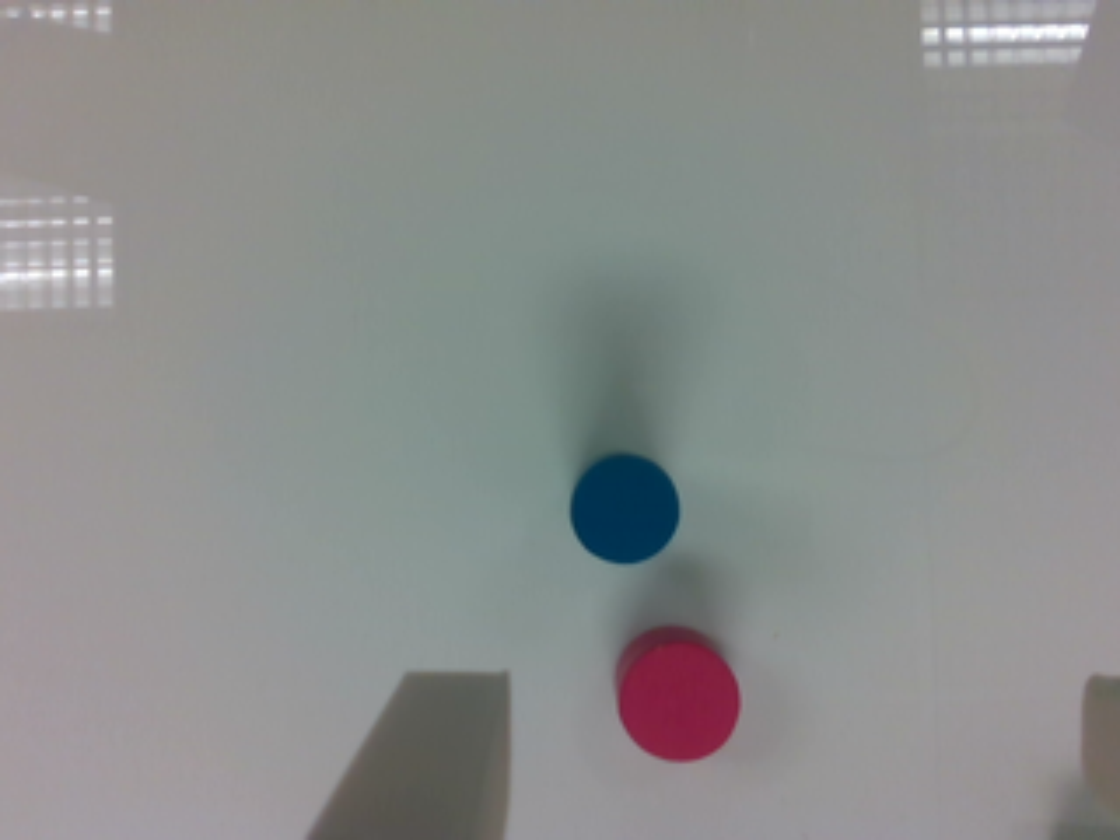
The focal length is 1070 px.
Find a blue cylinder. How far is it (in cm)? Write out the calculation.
Pixel: (628, 509)
Edges: (624, 453), (624, 561)
Apparent size = 561 − 453 = 108 px
True size ≈ 2.9 cm
Depth = focal length × true size ÷ apparent size = 1070 × 2.9 ÷ 108 = 28.7 cm
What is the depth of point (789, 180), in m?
0.337
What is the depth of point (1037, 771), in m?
0.334
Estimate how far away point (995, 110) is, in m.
0.336
